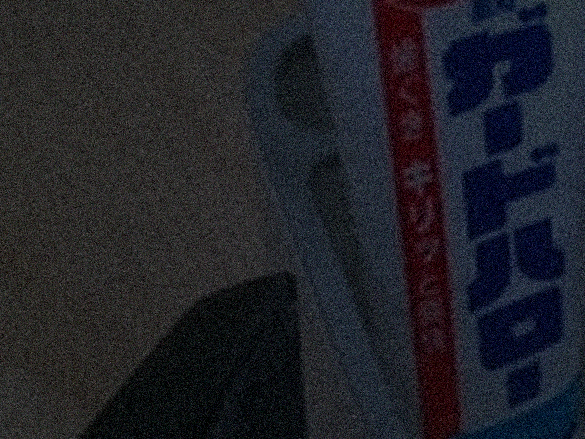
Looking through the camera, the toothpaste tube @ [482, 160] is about 146 mm away.
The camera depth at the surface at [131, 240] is 304 mm.
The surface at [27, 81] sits 347 mm from the camera.
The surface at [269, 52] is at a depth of 184 mm.
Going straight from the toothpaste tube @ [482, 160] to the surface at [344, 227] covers 37 mm.
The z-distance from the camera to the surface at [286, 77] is 185 mm.
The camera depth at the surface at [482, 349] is 157 mm.
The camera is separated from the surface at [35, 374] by 275 mm.
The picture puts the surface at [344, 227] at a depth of 174 mm.
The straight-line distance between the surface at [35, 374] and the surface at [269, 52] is 136 mm.
